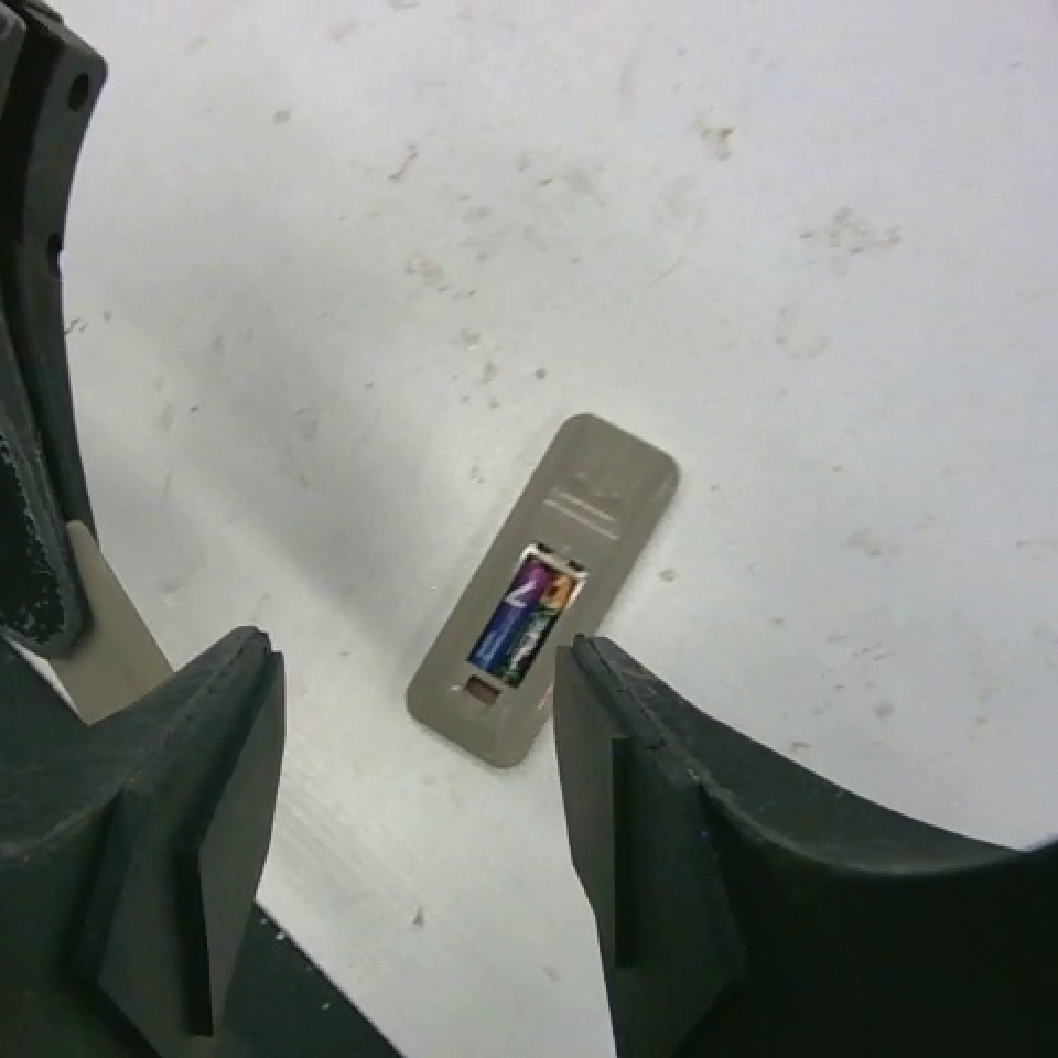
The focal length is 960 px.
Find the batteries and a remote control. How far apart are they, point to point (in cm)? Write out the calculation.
Batteries: at (519, 618), depth ~ 34.7 cm
Remote control: at (600, 479), depth ~ 35.4 cm
Gap across the image ~ 5.9 cm
Depth gap = 35.4 - 34.7 = 0.7 cm
Distance = sqrt(gap across the image**2 + depth gap**2) = sqrt(5.9**2 + 0.7**2) = 5.9 cm
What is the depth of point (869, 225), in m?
0.39
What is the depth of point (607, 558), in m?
0.35
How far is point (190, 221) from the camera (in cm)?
41.6
